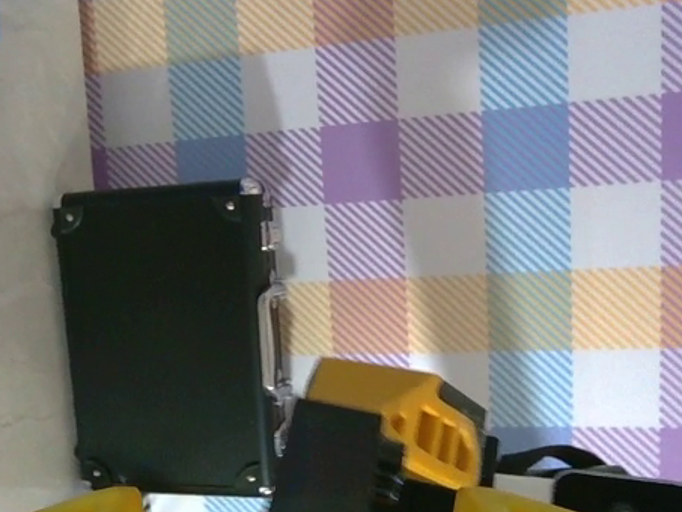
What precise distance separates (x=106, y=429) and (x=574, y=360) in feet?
1.646

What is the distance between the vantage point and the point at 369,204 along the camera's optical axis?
67.8cm

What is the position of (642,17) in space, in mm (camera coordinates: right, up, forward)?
(303, 241, 638)

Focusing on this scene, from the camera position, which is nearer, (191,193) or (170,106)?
(191,193)

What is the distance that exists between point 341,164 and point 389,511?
564 mm

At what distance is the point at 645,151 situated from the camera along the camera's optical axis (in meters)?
0.646

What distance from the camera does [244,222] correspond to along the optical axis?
520 millimetres

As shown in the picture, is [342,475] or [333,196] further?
[333,196]

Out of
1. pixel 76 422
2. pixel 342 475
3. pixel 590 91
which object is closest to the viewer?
pixel 342 475

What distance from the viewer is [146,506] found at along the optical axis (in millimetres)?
724

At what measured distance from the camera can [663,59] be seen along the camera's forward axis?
639mm

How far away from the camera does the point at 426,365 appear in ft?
2.234

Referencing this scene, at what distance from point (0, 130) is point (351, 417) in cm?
48.5

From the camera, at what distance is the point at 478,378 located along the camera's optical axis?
0.677 metres

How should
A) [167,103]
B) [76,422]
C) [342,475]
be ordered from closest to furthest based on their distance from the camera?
[342,475], [76,422], [167,103]

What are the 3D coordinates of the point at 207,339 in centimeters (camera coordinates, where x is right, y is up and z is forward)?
(-12.3, -7.6, 52.9)

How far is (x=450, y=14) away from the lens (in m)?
0.657

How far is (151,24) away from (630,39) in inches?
20.58

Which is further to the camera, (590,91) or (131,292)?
(590,91)

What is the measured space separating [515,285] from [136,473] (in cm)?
44.5

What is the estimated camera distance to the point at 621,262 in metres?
0.655

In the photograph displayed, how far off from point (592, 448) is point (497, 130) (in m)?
0.367

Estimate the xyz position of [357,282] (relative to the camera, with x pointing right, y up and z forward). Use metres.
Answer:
(0.018, -0.031, 0.684)
